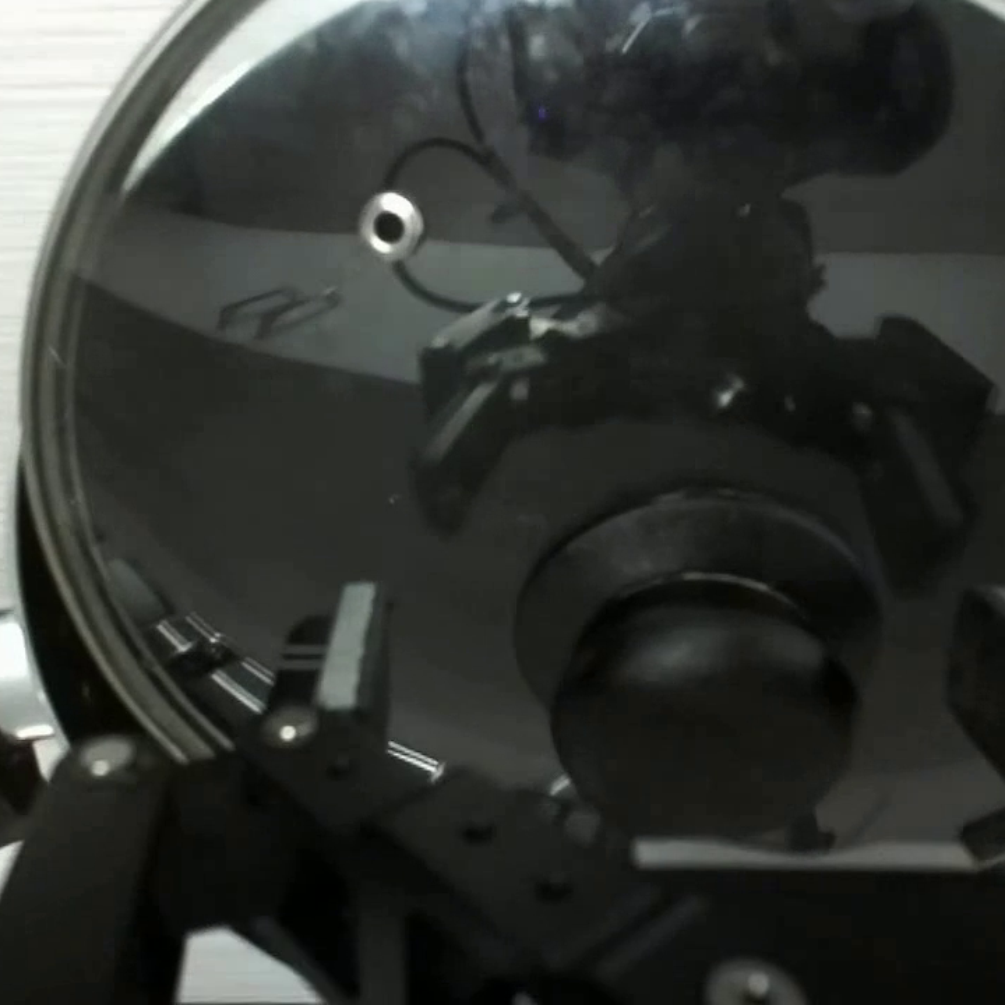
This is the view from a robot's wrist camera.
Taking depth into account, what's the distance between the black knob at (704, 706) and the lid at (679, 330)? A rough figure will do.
Straight line: 2 in.
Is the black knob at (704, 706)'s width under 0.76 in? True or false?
false
